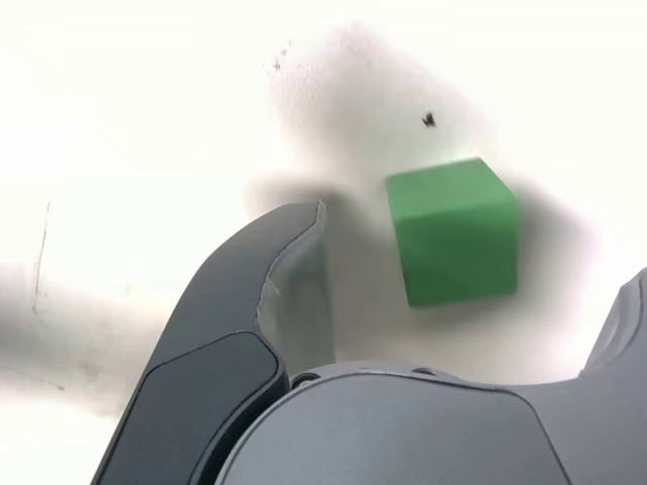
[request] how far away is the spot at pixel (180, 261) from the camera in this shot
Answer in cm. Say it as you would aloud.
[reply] twenty centimetres
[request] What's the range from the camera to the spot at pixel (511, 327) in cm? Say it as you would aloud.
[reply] twenty-one centimetres
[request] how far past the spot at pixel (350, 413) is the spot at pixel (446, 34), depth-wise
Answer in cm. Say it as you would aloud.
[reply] eight centimetres
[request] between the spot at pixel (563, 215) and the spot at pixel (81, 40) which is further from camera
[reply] the spot at pixel (563, 215)
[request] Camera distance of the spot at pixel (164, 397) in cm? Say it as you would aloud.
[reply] seven centimetres
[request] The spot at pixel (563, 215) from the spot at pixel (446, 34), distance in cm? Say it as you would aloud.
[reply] nine centimetres
